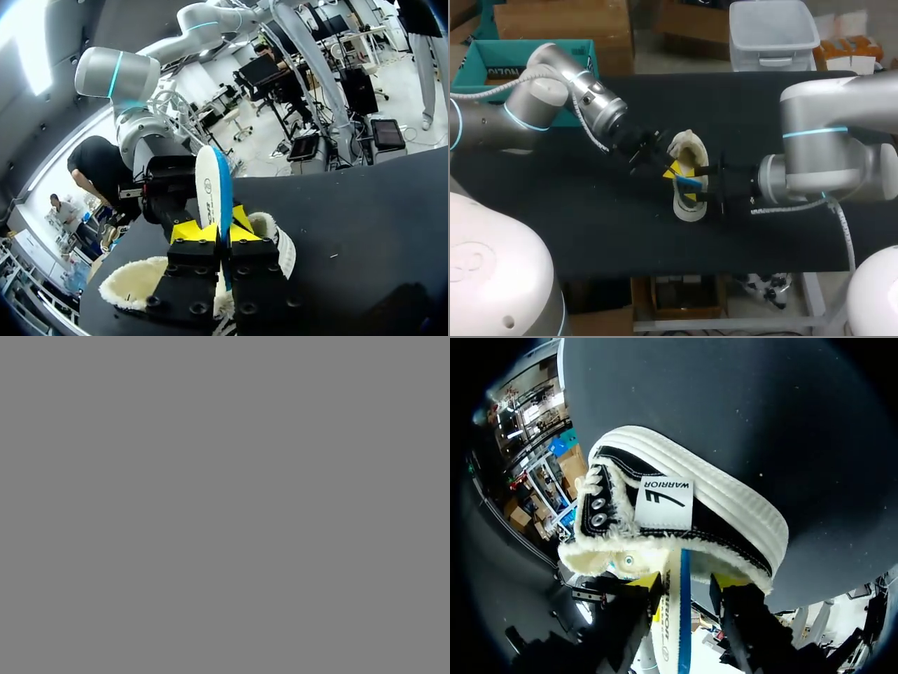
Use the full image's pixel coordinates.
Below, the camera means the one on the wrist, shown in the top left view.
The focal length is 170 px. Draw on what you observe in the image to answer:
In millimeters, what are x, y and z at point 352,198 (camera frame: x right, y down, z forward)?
(154, 37, 151)

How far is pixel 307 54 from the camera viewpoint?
1.870 ft

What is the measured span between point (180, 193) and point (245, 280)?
4.82 inches

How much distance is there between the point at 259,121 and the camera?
3.030 m

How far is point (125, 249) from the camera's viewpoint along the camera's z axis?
409mm

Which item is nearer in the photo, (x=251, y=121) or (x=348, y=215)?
(x=348, y=215)

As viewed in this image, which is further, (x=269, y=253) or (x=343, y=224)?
(x=343, y=224)

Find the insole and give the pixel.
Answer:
[204, 180]

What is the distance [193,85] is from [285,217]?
5755 millimetres

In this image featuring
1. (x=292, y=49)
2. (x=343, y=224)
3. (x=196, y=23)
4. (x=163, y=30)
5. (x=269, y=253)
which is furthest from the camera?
(x=163, y=30)

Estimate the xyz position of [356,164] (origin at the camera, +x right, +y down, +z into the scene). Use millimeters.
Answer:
(834, -18, 793)

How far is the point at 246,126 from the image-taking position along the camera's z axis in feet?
10.526

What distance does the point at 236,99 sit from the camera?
536.0 centimetres

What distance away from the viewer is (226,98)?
17.417 feet

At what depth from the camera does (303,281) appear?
0.394 feet

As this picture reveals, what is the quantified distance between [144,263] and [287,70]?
1.635 meters

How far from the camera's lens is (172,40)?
390 mm

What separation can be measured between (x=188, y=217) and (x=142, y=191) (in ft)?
0.193
